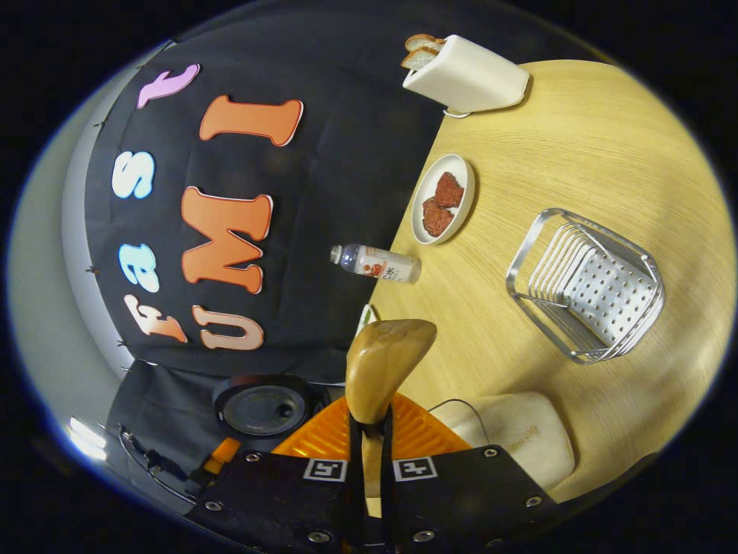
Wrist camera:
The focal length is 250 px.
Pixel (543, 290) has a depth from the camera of 21.5 centimetres.
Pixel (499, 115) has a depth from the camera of 30.0 centimetres.
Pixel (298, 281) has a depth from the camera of 79.0 centimetres.
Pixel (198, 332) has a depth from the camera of 83.4 centimetres.
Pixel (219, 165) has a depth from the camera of 52.7 centimetres.
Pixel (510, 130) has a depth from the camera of 28.0 centimetres.
